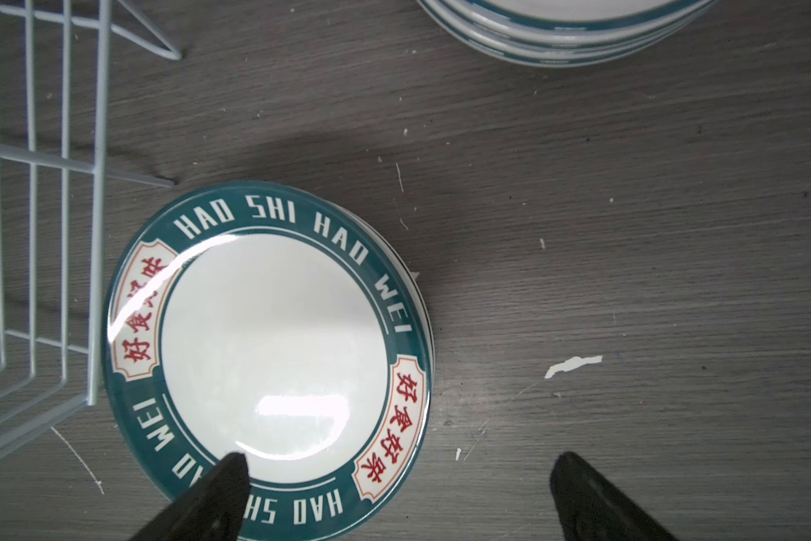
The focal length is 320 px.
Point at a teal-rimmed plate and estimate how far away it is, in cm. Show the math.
Position in the image: (267, 355)
Opposite edges: (103, 355), (431, 371)
Apparent size = √((431 − 103)² + (371 − 355)²) = 328 px
Real size ≈ 17.4 cm
Depth = focal length × real size ÷ apparent size = 320 × 17.4 ÷ 328 = 17.0 cm
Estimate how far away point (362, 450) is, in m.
0.167
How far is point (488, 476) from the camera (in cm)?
20.7
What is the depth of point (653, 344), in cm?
18.3
